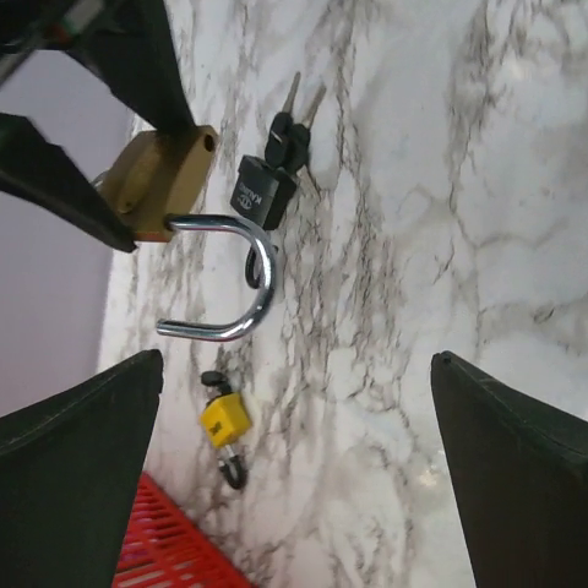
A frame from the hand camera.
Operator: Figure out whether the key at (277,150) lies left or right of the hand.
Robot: left
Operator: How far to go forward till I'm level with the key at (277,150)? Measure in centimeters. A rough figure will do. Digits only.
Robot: 28
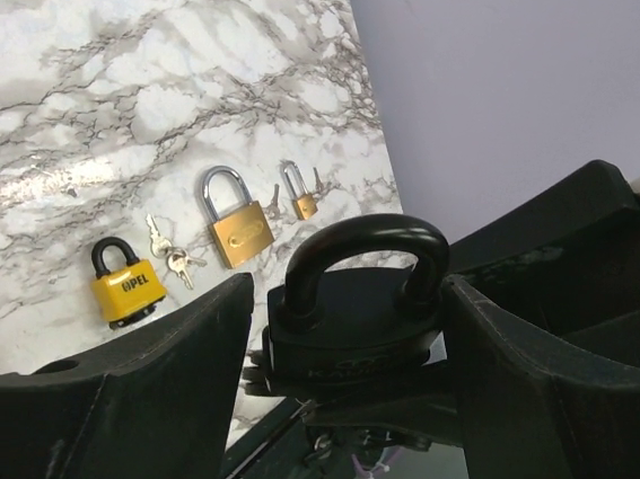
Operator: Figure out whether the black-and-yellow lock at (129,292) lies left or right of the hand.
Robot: left
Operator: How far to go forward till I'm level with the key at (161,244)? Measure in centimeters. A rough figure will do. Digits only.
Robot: 16
